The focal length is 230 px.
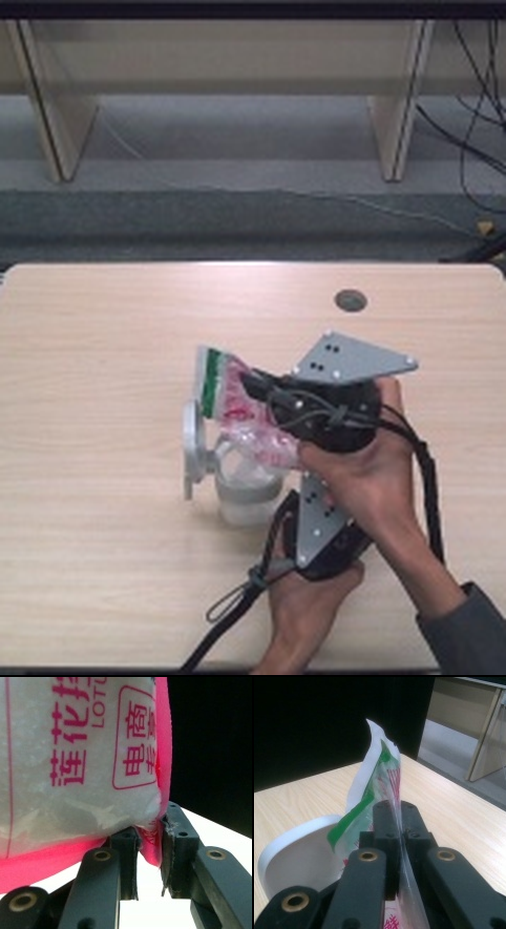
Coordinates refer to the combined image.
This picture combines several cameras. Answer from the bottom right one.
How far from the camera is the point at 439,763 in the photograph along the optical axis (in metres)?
2.072

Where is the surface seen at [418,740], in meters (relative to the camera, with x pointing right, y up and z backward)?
(0.225, 0.369, -1.357)

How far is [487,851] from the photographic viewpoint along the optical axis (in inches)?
15.10

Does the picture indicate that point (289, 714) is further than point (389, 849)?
Yes

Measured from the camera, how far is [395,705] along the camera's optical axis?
111.1 cm

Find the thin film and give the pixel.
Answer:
(396, 814)

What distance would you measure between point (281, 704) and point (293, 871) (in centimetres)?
59.9

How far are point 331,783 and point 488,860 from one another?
343 millimetres

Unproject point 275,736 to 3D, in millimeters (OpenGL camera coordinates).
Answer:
(-301, 192, -644)

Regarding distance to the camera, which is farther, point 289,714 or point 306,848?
point 289,714

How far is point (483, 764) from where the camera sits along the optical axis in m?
1.735

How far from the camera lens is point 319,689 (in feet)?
2.212

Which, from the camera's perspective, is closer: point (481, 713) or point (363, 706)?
point (363, 706)

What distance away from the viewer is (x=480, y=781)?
1.817 m

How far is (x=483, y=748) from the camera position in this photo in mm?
1615

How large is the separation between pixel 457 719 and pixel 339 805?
1523mm

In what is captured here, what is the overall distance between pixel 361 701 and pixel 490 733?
1095 millimetres

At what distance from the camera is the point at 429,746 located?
90.71 inches
